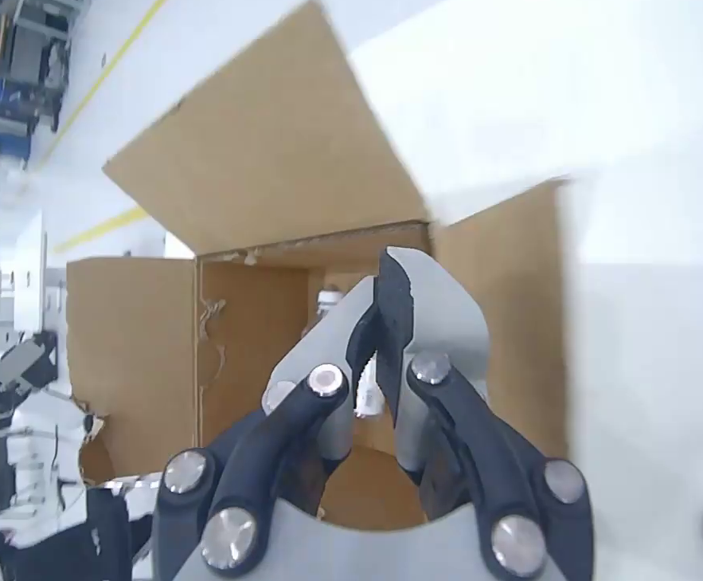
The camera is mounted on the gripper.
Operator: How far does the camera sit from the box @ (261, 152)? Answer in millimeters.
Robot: 235
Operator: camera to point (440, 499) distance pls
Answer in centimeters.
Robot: 8.0
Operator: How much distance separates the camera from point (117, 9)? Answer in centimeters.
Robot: 306.5
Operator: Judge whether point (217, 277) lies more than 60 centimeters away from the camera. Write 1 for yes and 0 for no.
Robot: 0
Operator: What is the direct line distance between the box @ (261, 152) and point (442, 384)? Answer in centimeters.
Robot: 20.2
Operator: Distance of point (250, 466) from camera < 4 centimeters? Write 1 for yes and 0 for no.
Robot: 0
